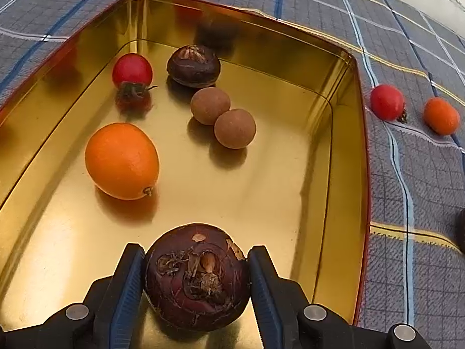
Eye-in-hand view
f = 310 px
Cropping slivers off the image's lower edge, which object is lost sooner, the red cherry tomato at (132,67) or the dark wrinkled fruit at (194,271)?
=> the dark wrinkled fruit
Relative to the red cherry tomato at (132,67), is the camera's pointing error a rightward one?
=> yes
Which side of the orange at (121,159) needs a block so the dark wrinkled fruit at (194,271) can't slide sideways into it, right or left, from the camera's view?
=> right
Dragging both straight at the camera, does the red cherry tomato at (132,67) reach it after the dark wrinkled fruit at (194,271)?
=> yes
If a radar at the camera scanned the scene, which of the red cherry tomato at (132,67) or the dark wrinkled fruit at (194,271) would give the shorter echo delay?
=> the dark wrinkled fruit
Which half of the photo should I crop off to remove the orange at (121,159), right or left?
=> left
